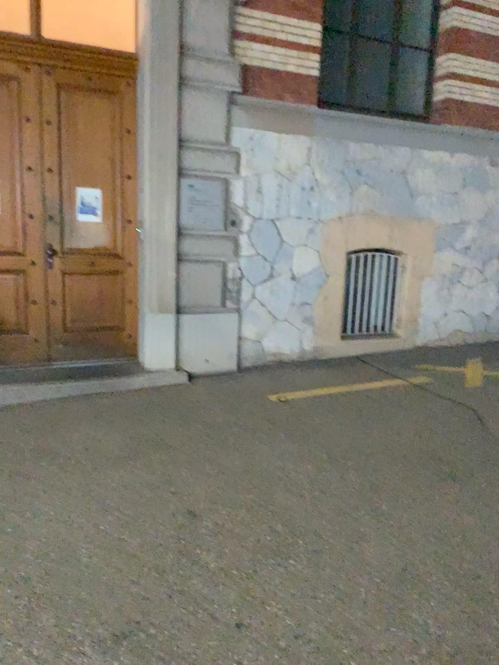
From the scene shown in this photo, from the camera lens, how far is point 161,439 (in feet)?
12.9

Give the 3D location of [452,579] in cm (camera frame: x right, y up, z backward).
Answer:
(92, -115, -249)

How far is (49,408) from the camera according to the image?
4.55 metres

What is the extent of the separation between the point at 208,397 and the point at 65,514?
2000 millimetres

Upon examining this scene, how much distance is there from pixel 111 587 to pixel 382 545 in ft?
4.25

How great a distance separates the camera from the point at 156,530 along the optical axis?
2816mm

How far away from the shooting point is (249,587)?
239cm

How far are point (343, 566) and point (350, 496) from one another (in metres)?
0.66

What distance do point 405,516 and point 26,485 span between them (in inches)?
85.7

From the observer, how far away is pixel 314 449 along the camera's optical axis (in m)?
3.82

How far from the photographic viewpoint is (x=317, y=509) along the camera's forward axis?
9.99 ft

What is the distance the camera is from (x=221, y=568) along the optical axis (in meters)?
2.52

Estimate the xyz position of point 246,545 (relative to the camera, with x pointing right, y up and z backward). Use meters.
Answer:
(-0.01, -1.08, -2.70)

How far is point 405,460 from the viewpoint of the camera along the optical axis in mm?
3684

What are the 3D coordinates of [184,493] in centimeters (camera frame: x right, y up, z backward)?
(-37, -97, -319)

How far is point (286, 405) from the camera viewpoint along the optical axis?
467 cm
